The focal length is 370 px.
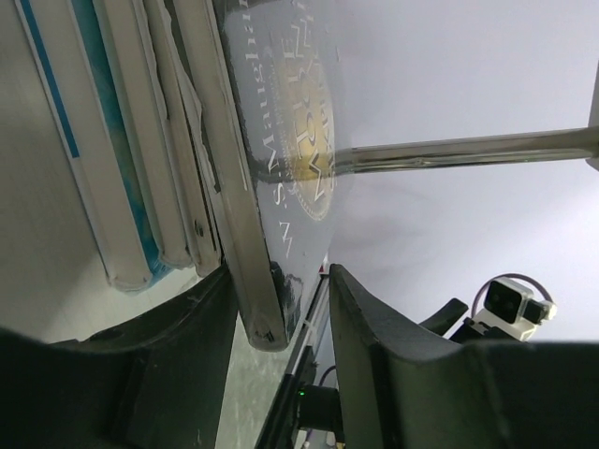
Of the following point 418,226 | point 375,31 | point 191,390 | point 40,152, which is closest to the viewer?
point 191,390

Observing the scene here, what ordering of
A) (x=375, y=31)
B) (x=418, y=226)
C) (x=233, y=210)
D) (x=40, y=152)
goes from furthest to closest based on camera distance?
1. (x=418, y=226)
2. (x=375, y=31)
3. (x=40, y=152)
4. (x=233, y=210)

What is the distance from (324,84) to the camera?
0.218 metres

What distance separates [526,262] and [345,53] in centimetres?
50.2

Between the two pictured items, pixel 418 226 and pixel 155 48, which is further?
pixel 418 226

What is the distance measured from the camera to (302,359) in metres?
0.616

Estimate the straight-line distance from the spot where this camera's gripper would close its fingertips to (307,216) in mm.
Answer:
31

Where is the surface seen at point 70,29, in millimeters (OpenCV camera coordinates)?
(-83, -72, 132)

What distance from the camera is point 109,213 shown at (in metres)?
0.159

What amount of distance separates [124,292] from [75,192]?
0.170ft

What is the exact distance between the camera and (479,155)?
30.9cm

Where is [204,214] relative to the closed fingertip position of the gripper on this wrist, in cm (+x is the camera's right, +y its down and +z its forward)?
(-3.0, -2.2, -0.8)

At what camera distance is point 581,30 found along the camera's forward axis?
499mm

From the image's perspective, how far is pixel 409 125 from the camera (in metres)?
0.613

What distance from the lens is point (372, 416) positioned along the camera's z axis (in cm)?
6.5

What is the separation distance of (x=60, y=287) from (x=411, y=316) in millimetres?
752

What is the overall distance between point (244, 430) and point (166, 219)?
14.46 inches

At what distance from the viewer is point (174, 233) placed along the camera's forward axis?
0.151 metres

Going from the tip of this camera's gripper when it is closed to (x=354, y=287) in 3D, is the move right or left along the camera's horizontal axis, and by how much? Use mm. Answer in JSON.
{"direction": "right", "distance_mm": 23}

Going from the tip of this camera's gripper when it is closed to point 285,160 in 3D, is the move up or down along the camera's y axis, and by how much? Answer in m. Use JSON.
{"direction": "up", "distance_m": 0.044}

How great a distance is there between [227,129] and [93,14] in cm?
7.4

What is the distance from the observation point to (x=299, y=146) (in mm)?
164

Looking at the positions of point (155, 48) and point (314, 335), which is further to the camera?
point (314, 335)

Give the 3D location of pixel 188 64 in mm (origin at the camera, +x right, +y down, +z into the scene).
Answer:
(-31, -47, 105)

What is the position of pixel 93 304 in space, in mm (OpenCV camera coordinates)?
(-90, 34, 159)

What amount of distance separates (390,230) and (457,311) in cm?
29.4

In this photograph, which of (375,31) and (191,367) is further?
(375,31)
